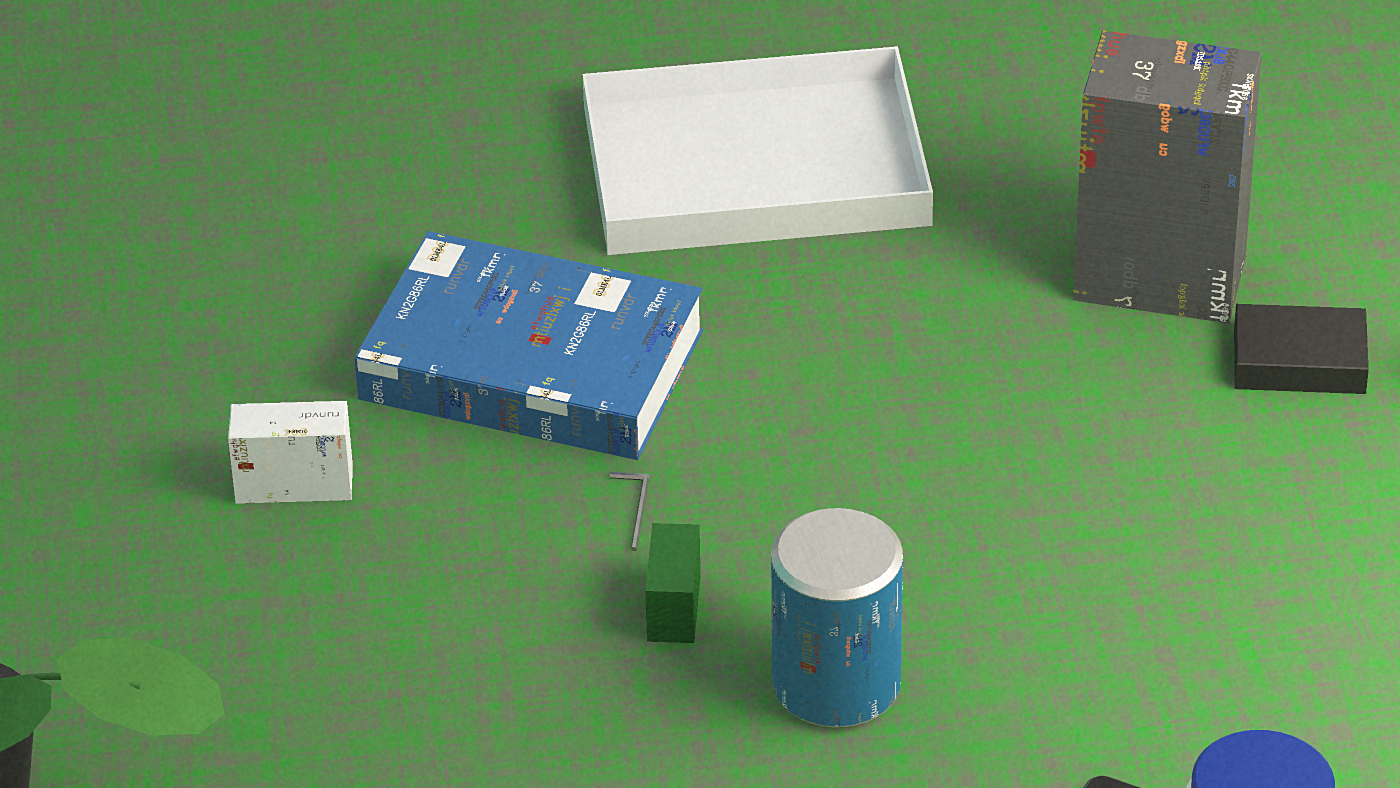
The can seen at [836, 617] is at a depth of 2.7 m.
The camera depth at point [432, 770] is 2.7 m.
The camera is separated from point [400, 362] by 2.9 m.
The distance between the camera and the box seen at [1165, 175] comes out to 2.9 m.
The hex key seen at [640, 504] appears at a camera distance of 2.9 m.
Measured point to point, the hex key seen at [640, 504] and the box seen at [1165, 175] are 0.4 m apart.
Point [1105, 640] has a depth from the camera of 2.8 m.
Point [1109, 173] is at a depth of 2.9 m.
